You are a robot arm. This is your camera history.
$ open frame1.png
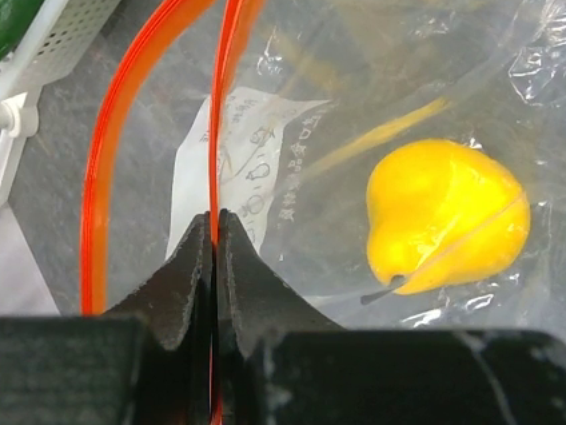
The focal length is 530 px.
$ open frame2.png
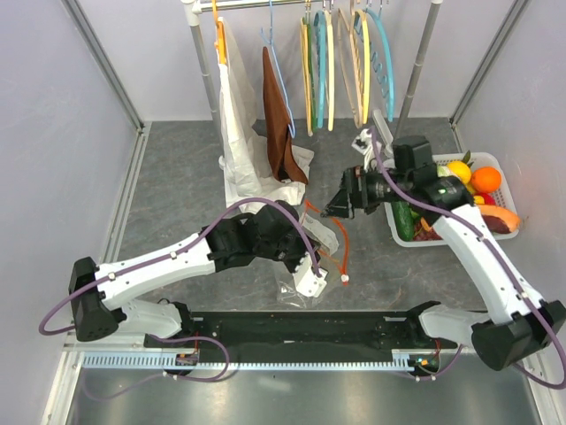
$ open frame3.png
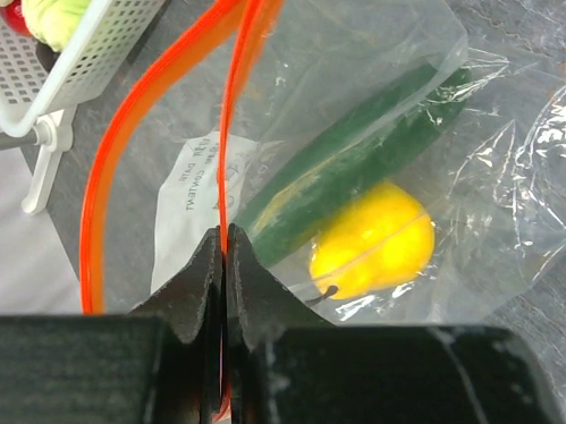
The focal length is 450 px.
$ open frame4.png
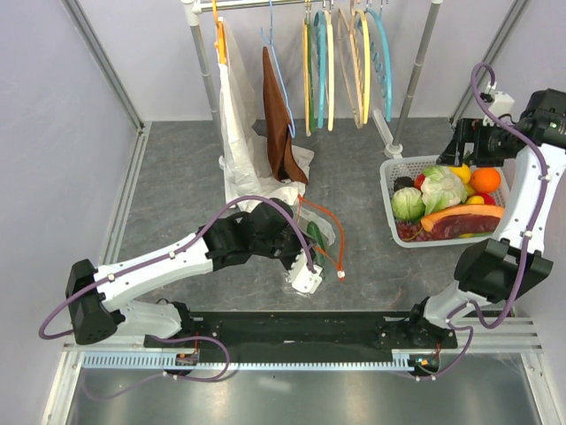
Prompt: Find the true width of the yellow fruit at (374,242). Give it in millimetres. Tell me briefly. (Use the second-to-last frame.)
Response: Somewhere near 76mm.

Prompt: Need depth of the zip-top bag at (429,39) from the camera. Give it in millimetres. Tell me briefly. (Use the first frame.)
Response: Estimated at 301mm.

